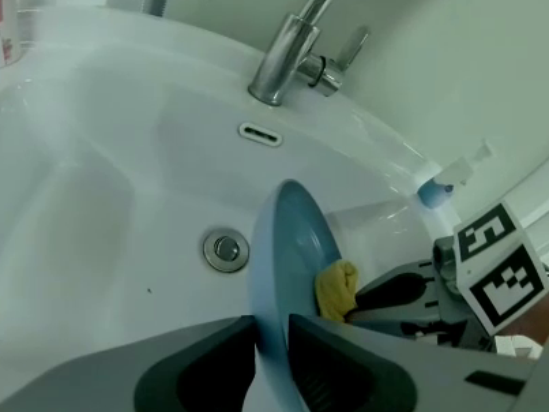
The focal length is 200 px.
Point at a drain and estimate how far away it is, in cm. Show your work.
Location: (225, 246)
Edges: (226, 228), (226, 272)
Size in the image = 272 - 228 = 44 px
True size ≈ 5.8 cm
Distance = focal length * true size / size in the image = 200 * 5.8 / 44 = 26.4 cm
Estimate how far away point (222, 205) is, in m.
0.286
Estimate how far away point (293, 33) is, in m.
0.177
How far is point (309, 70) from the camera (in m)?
0.213
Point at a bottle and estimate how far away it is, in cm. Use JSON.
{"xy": [436, 190], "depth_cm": 33.1}
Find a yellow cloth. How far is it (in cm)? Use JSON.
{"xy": [337, 299], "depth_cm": 20.1}
